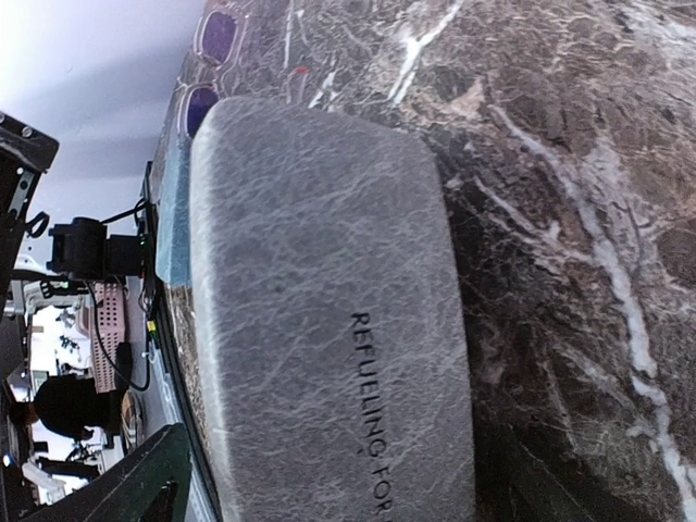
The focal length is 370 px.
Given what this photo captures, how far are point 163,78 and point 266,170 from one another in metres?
0.60

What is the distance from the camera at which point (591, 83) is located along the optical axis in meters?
0.08

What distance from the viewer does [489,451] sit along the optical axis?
0.10 m

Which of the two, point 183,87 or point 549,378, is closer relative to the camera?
point 549,378

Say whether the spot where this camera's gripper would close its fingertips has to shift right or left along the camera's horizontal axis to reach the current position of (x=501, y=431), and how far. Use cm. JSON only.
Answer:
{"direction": "right", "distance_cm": 4.4}

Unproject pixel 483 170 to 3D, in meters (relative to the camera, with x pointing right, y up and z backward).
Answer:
(0.047, 0.030, -0.113)

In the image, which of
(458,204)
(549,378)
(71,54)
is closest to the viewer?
(549,378)

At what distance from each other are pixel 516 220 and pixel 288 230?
0.07 metres

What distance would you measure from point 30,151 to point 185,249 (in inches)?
6.01

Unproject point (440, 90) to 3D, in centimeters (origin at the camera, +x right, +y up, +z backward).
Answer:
(3.8, 6.4, -12.6)

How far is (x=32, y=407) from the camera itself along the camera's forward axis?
6.359 ft

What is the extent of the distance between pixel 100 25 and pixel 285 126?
1.909 ft

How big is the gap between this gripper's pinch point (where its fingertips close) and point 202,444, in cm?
29.8

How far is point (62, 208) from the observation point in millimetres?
637

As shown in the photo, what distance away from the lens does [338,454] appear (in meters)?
0.07

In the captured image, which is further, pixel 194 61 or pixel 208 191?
pixel 194 61

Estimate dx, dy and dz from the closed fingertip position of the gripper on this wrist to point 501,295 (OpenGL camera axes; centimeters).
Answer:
(5.0, 4.2, -1.3)

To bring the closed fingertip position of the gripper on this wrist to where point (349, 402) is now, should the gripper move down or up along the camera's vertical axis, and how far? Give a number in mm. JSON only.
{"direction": "up", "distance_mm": 24}

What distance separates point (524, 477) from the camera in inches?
2.88

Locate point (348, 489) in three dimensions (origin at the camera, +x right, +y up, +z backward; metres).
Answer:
(0.002, -0.046, -0.065)

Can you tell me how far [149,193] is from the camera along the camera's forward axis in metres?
0.58

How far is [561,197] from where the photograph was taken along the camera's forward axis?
3.61 inches

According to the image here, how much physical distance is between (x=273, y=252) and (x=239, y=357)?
2.0 cm

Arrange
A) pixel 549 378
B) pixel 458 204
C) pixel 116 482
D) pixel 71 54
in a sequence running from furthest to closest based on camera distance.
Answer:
pixel 71 54 → pixel 458 204 → pixel 549 378 → pixel 116 482

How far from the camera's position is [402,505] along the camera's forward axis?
0.07 m
